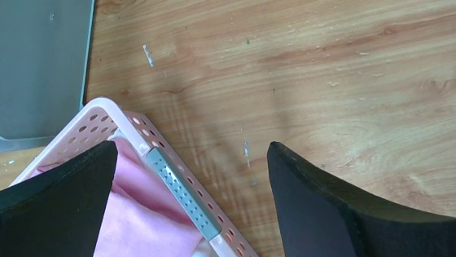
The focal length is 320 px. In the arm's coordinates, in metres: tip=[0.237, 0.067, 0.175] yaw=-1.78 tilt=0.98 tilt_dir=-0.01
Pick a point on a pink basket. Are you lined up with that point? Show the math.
Pink basket: pixel (98, 119)
Where the gripper would land, going straight down: (246, 143)
Offset right in the image ~ -0.120 m
Offset up in the image ~ 0.021 m
Image right, in the arm's axes = (cos(yaw), sin(yaw)) = (cos(-1.78), sin(-1.78)) = (-0.208, -0.978)
Image up, in the arm's axes = (-sin(yaw), cos(yaw)) = (0.978, -0.208)
Move = offset right * image right + offset up * image up = -0.120 * (-0.208, -0.978) + 0.021 * (0.978, -0.208) = (0.045, 0.113) m
Goal = tip + move = (0.237, 0.067) + (0.045, 0.113) = (0.282, 0.180) m
Distance to move = sqrt(0.045**2 + 0.113**2) = 0.122 m
Lined up (within 0.02 m)? 0.122 >= 0.02, so no
